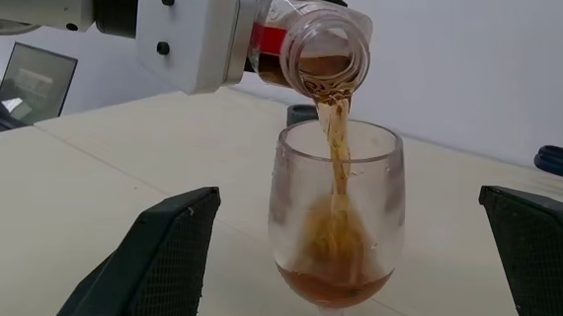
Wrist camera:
I'm about to grab the bottle near column 308, row 41. How wide is it? Round it.
5 cm
What distance separates the bottle near column 308, row 41 from the camera? Round it.
15 cm
